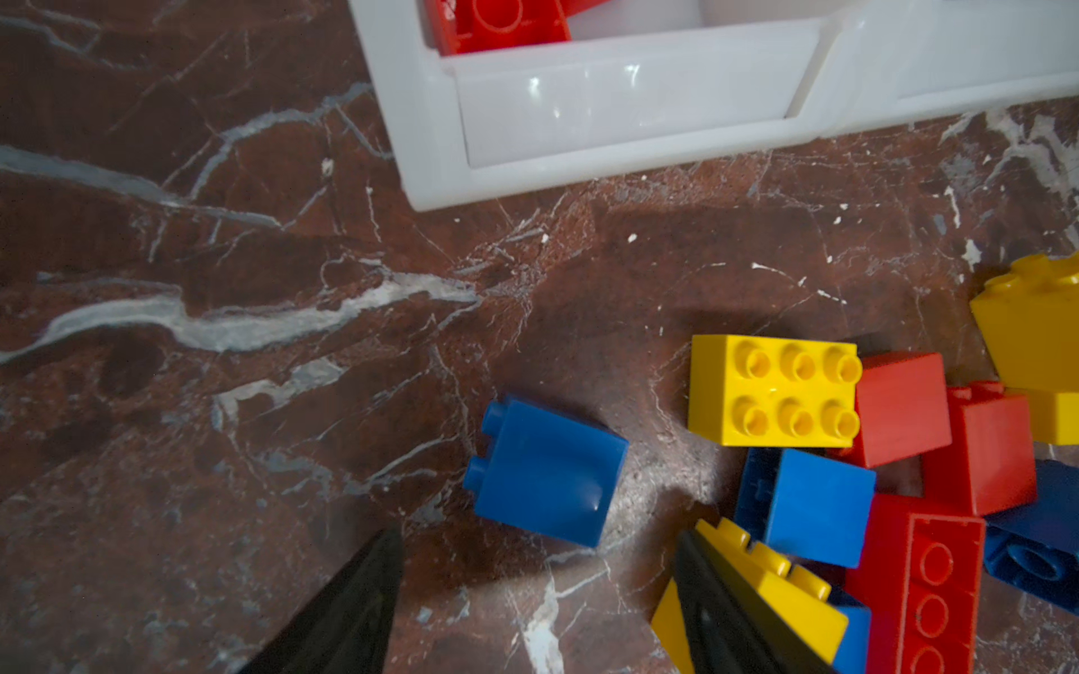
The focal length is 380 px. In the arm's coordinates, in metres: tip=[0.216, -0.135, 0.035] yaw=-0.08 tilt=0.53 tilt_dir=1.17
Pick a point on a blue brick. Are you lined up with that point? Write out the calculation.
Blue brick: at (545, 478)
Spot straight below the gripper: (524, 526)
Gap right in the image: about 0.006 m
Gap up in the image: about 0.013 m
Image right, in the arm's axes = (cos(yaw), sin(yaw)) = (cos(-0.08), sin(-0.08)) = (0.997, -0.080)
Image up, in the arm's axes = (-sin(yaw), cos(yaw)) = (0.080, 0.997)
Move = gap right * image right + gap up * image up = 0.006 * (0.997, -0.080) + 0.013 * (0.080, 0.997) = (0.007, 0.012) m
New position = tip + move = (0.216, -0.135) + (0.007, 0.012) = (0.223, -0.123) m
Distance to move = sqrt(0.007^2 + 0.012^2) = 0.014 m
Lined up (within 0.02 m)? 0.014 < 0.02, so yes
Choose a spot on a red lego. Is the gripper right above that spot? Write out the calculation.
Red lego: at (916, 579)
Spot straight below the gripper: (524, 526)
Gap right in the image: about 0.135 m
Gap up in the image: about -0.026 m
Image right, in the arm's axes = (cos(yaw), sin(yaw)) = (cos(-0.08), sin(-0.08)) = (0.997, -0.080)
Image up, in the arm's axes = (-sin(yaw), cos(yaw)) = (0.080, 0.997)
Move = gap right * image right + gap up * image up = 0.135 * (0.997, -0.080) + (-0.026) * (0.080, 0.997) = (0.133, -0.037) m
New position = tip + move = (0.216, -0.135) + (0.133, -0.037) = (0.349, -0.172) m
Distance to move = sqrt(0.133^2 + (-0.037)^2) = 0.138 m
Lined up (within 0.02 m)? 0.138 >= 0.02, so no
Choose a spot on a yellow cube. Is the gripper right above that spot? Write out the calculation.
Yellow cube: at (770, 389)
Spot straight below the gripper: (524, 526)
Gap right in the image: about 0.076 m
Gap up in the image: about 0.035 m
Image right, in the arm's axes = (cos(yaw), sin(yaw)) = (cos(-0.08), sin(-0.08)) = (0.997, -0.080)
Image up, in the arm's axes = (-sin(yaw), cos(yaw)) = (0.080, 0.997)
Move = gap right * image right + gap up * image up = 0.076 * (0.997, -0.080) + 0.035 * (0.080, 0.997) = (0.079, 0.029) m
New position = tip + move = (0.216, -0.135) + (0.079, 0.029) = (0.295, -0.106) m
Distance to move = sqrt(0.079^2 + 0.029^2) = 0.084 m
Lined up (within 0.02 m)? 0.084 >= 0.02, so no
